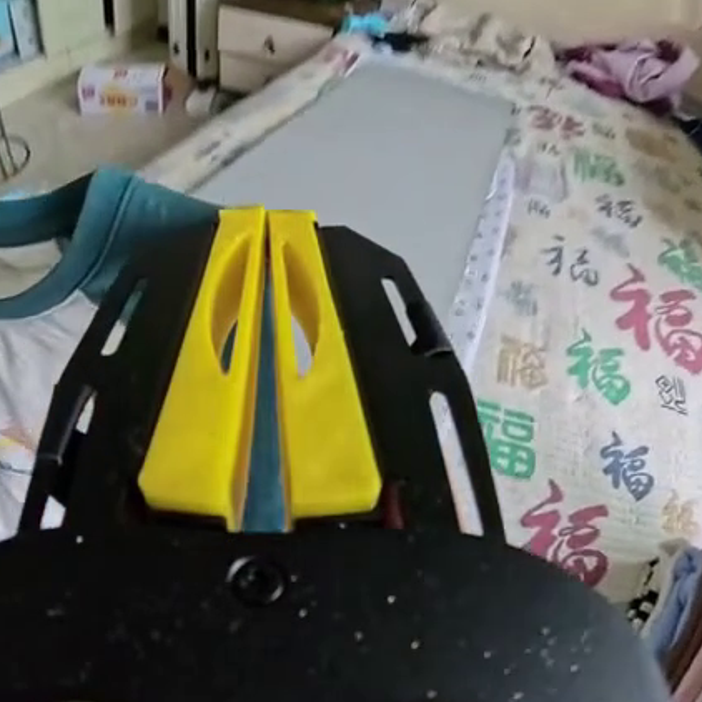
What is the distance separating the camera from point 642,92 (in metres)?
1.42

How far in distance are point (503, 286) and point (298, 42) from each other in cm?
141.1

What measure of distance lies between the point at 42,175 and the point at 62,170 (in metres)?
0.08

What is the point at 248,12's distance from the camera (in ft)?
4.95

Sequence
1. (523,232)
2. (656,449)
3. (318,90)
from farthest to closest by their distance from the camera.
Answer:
1. (318,90)
2. (523,232)
3. (656,449)

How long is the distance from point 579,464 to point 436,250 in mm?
403

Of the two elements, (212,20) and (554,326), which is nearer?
(554,326)

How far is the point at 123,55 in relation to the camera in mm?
2114

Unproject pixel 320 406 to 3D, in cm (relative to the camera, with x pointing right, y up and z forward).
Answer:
(-0.5, -0.9, 7.7)

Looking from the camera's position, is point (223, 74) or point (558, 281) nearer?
point (558, 281)

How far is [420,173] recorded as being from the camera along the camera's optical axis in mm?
915

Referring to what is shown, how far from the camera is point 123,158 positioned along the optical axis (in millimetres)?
1570

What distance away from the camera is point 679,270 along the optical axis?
2.884 feet

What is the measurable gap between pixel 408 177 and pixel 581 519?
0.68 meters

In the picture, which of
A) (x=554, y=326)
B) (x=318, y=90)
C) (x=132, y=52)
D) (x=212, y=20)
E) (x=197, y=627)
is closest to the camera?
(x=197, y=627)

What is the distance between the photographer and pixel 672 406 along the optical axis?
2.162 feet

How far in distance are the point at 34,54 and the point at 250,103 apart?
1.77m

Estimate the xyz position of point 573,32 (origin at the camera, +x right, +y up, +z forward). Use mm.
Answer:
(1006, 1243, 1576)

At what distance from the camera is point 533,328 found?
715 millimetres

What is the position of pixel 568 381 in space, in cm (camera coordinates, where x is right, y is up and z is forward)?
(31.3, -5.6, 66.3)

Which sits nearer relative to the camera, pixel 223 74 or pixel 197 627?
pixel 197 627

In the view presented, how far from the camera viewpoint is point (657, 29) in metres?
1.45

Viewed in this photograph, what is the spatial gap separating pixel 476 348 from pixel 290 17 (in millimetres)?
1557
